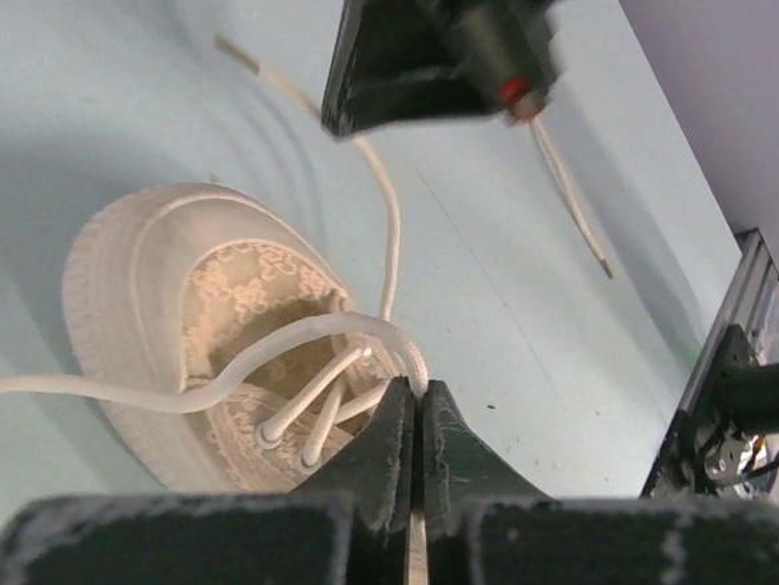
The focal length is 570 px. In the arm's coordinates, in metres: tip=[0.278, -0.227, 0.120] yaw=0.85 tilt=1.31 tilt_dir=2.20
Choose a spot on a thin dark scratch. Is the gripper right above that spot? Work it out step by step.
Thin dark scratch: at (440, 203)
Spot straight below the gripper: (312, 419)
Error right in the image ≈ 0.108 m
Error up in the image ≈ 0.150 m
Image right, in the arm's axes = (cos(yaw), sin(yaw)) = (cos(0.85), sin(0.85)) = (0.660, 0.751)
Image up, in the arm's axes = (-sin(yaw), cos(yaw)) = (-0.751, 0.660)
Move = error right × image right + error up × image up = 0.108 × (0.660, 0.751) + 0.150 × (-0.751, 0.660) = (-0.041, 0.180) m
Goal = tip + move = (0.278, -0.227) + (-0.041, 0.180) = (0.237, -0.047) m
Length of the move = √((-0.041)² + 0.180²) = 0.185 m
Lined up (within 0.02 m)? 0.185 ≥ 0.02, so no
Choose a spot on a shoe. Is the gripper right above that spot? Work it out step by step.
Shoe: at (192, 273)
Spot straight below the gripper: (312, 419)
Error right in the image ≈ -0.043 m
Error up in the image ≈ 0.042 m
Image right, in the arm's axes = (cos(yaw), sin(yaw)) = (cos(0.85), sin(0.85)) = (0.660, 0.751)
Image up, in the arm's axes = (-sin(yaw), cos(yaw)) = (-0.751, 0.660)
Move = error right × image right + error up × image up = -0.043 × (0.660, 0.751) + 0.042 × (-0.751, 0.660) = (-0.060, -0.005) m
Goal = tip + move = (0.278, -0.227) + (-0.060, -0.005) = (0.218, -0.232) m
Length of the move = √((-0.060)² + (-0.005)²) = 0.060 m
Lined up (within 0.02 m)? 0.060 ≥ 0.02, so no
